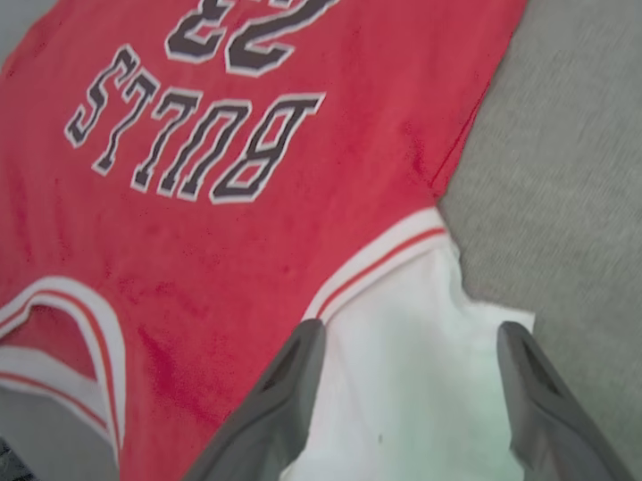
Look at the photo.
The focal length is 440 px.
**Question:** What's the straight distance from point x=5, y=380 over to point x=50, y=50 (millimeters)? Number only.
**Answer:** 224

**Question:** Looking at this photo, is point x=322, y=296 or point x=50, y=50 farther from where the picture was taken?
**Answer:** point x=50, y=50

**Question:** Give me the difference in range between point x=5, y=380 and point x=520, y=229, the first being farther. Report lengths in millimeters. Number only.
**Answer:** 81

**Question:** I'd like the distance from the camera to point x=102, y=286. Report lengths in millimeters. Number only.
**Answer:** 236

